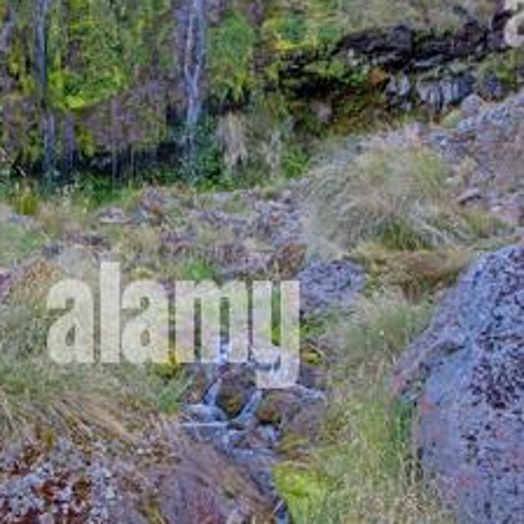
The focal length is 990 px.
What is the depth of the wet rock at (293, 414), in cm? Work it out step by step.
Opposite edges: (255, 411), (320, 411)
Physical size ~ 30.8 cm
Apparent size = 320 - 255 = 65 px
Distance = focal length * physical size / apparent size = 990 * 30.8 / 65 = 469.1 cm
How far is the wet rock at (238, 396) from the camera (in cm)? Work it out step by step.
Opposite edges: (233, 366), (233, 418)
Physical size ~ 25.9 cm
Apparent size = 418 - 366 = 52 px
Distance = focal length * physical size / apparent size = 990 * 25.9 / 52 = 493.1 cm
